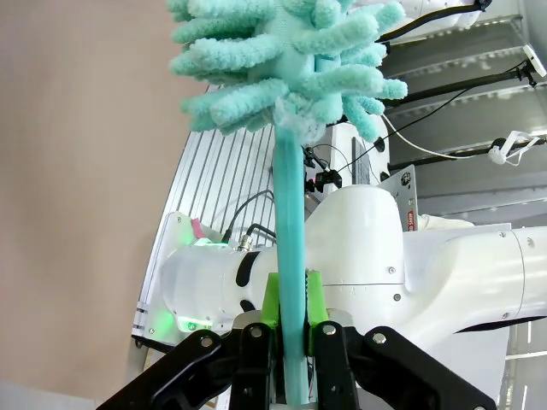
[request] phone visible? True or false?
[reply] False.
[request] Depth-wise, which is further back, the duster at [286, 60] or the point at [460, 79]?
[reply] The point at [460, 79].
